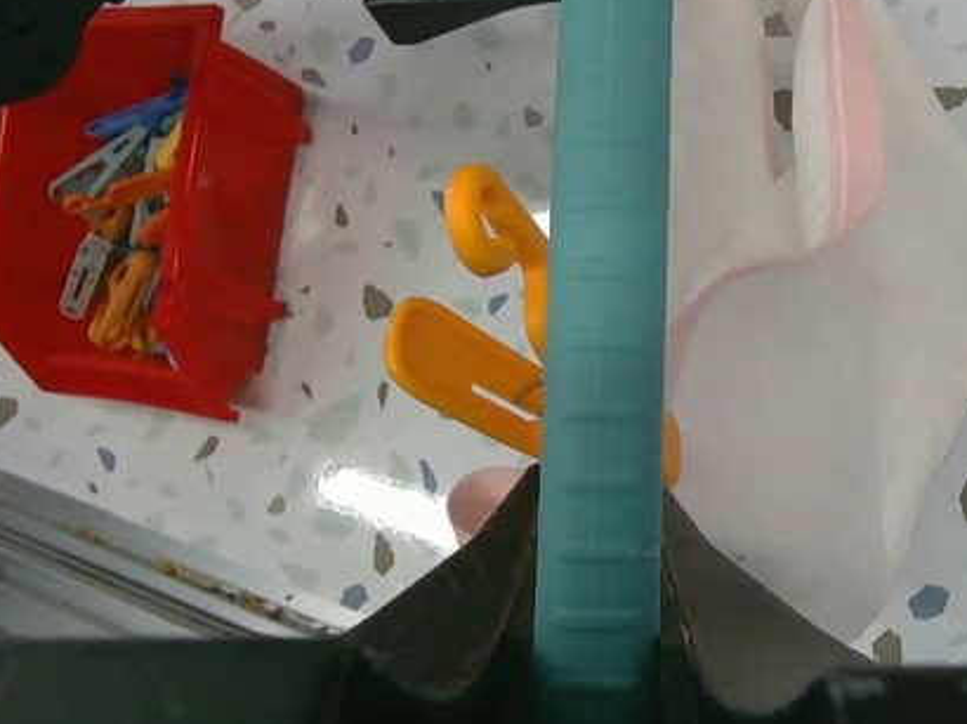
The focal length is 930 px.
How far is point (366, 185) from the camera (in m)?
0.454
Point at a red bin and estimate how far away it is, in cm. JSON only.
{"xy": [241, 126], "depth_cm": 41.8}
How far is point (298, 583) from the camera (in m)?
0.449
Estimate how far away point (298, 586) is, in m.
0.449
